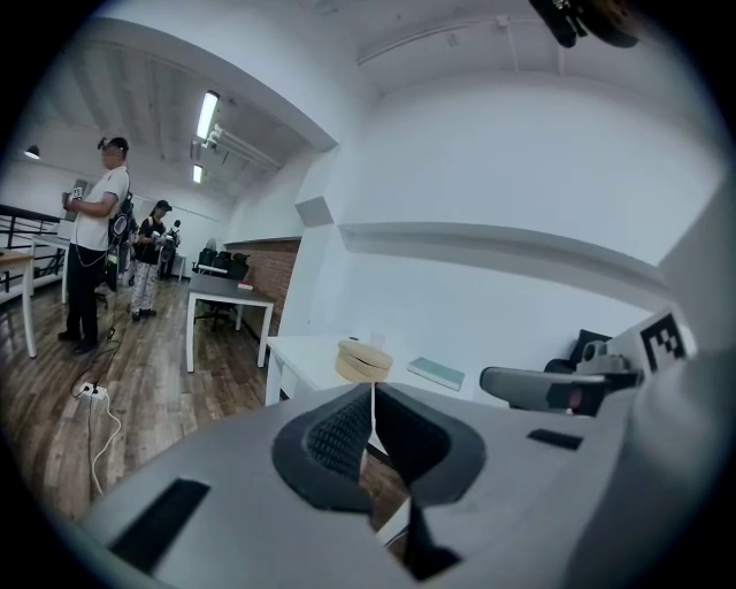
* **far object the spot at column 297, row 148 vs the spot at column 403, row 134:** spot at column 297, row 148
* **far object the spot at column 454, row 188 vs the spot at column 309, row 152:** spot at column 309, row 152
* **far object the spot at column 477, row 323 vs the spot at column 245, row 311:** spot at column 245, row 311
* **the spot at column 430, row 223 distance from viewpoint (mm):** 803
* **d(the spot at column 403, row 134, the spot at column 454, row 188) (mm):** 698
